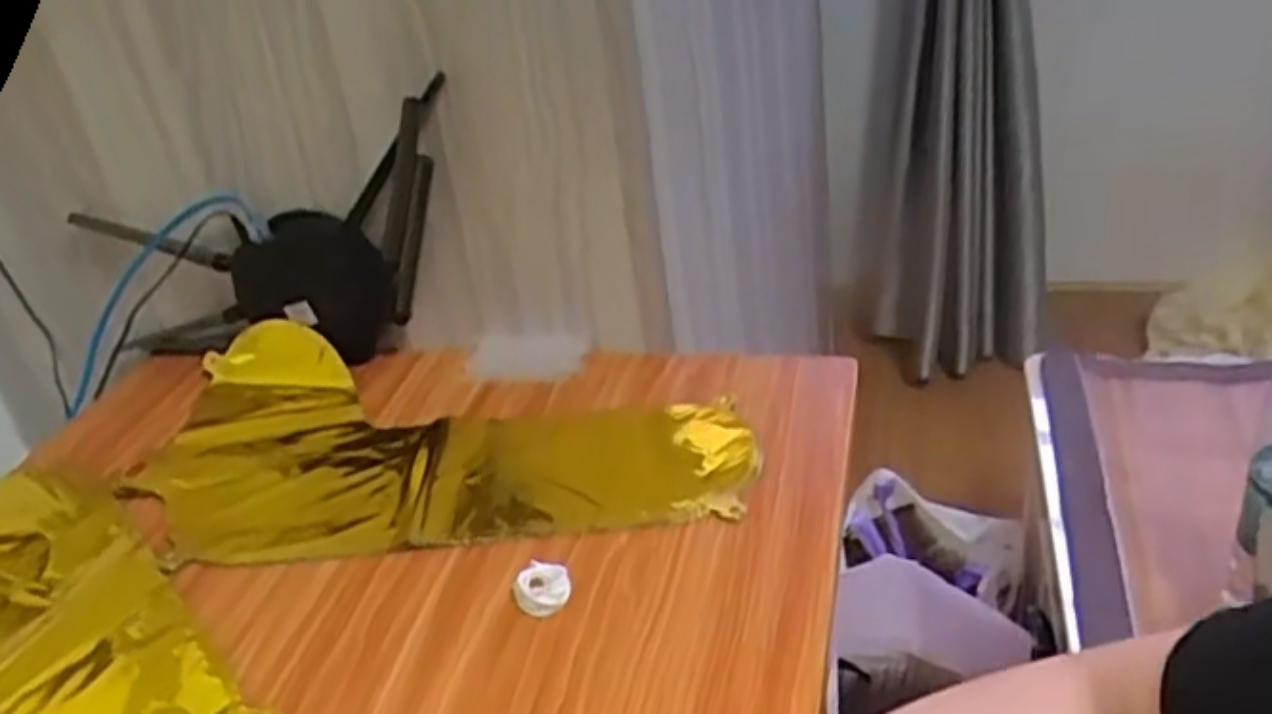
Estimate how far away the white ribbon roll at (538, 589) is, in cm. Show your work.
Opposite edges: (511, 588), (571, 588)
Physical size ≈ 3.1 cm
Size in pixels = 571 - 511 = 60 px
Focal length ≈ 1080 px
Distance = focal length · physical size / size in pixels = 1080 · 3.1 / 60 = 55.8 cm
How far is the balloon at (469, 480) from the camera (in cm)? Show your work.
Opposite edges: (121, 489), (757, 440)
Physical size ≈ 40.7 cm
Size in pixels = √((757 - 121)² + (489 - 440)²) = 638 px
Distance = focal length · physical size / size in pixels = 1080 · 40.7 / 638 = 68.9 cm
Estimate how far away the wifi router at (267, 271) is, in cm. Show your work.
Opposite edges: (67, 220), (446, 75)
Physical size ≈ 29.0 cm
Size in pixels = √((446 - 67)² + (220 - 75)²) = 406 px
Distance = focal length · physical size / size in pixels = 1080 · 29.0 / 406 = 77.1 cm
